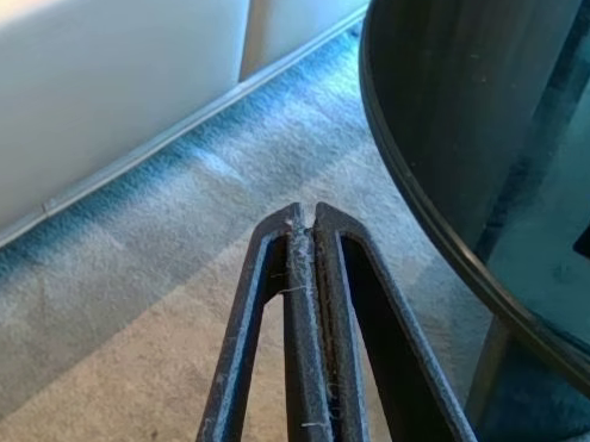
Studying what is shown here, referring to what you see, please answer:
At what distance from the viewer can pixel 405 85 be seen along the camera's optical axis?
26.96 inches

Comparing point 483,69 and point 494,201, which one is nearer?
point 494,201

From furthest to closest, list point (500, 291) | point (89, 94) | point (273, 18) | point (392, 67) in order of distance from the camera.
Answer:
point (273, 18) → point (89, 94) → point (392, 67) → point (500, 291)

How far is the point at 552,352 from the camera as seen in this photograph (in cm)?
49.2

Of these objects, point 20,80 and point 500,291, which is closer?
point 500,291

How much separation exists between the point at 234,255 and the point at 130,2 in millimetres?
387

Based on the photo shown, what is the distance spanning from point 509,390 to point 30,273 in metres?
0.64

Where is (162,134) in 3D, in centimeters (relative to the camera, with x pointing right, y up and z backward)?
(-18.4, 11.8, -109.0)

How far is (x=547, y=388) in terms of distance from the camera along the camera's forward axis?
82.8 centimetres

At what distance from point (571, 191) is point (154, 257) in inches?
25.37

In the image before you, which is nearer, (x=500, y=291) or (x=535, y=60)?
(x=500, y=291)

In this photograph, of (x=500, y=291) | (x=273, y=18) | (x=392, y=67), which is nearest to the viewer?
(x=500, y=291)

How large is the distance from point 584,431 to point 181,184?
666 millimetres

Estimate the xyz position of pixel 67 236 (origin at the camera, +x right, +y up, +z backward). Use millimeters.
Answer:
(-327, -24, -1112)

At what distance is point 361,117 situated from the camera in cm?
139.0

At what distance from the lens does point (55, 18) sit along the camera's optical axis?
0.79 metres

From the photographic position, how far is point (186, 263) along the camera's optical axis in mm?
1099

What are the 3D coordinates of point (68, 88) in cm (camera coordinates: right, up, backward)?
(-25.1, 14.5, -86.6)

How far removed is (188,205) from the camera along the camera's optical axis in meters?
1.19

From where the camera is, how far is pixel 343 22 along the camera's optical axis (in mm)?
1351

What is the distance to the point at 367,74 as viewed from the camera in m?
0.68

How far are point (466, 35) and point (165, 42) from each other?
39.1cm

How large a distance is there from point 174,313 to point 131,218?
19.6 cm
